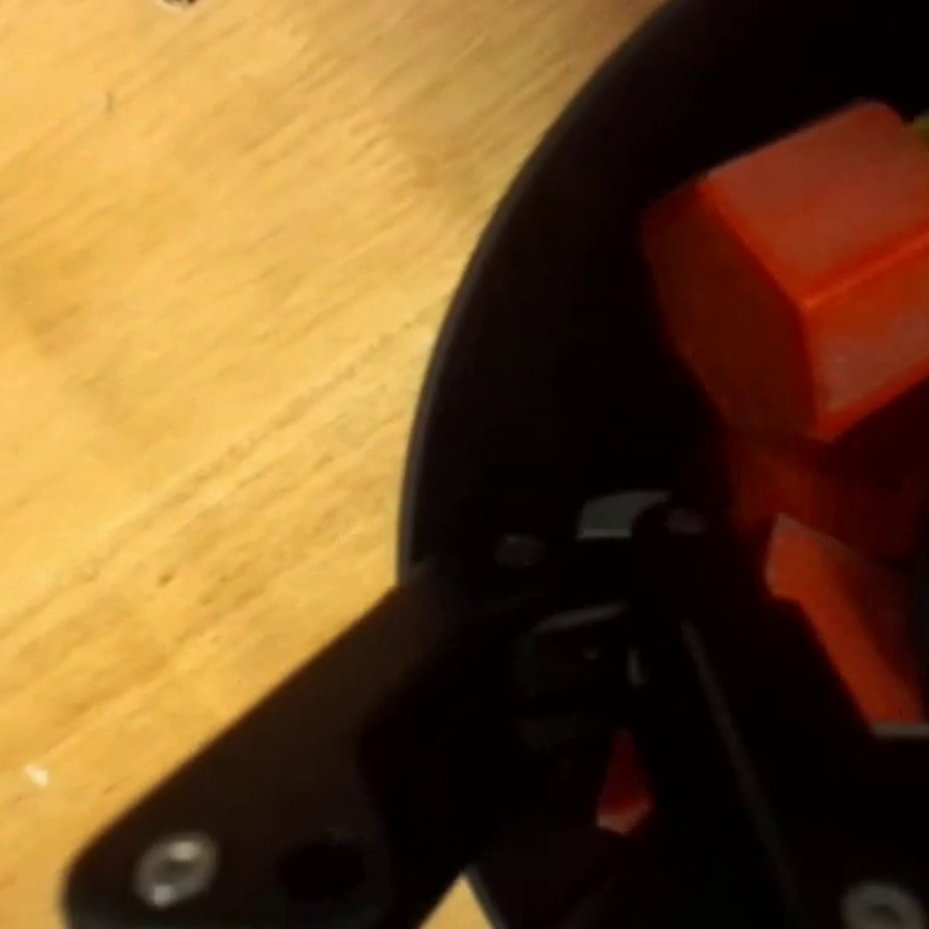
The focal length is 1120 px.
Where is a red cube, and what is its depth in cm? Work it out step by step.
Location: (814, 245)
Endpoints: (749, 153), (903, 390)
Apparent size = sqrt((903 - 749)^2 + (390 - 153)^2) = 283 px
Real size: about 3.3 cm
Distance from the camera = focal length * real size / apparent size = 1120 * 3.3 / 283 = 13.1 cm
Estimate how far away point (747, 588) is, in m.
0.108
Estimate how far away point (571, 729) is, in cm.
12.1
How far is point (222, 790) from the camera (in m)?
0.086
